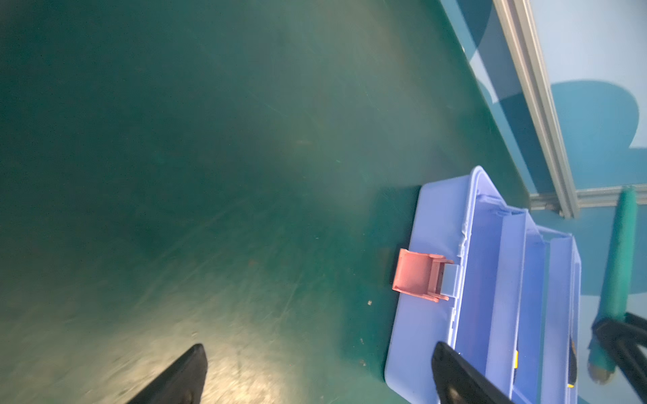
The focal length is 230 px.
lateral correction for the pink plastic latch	right
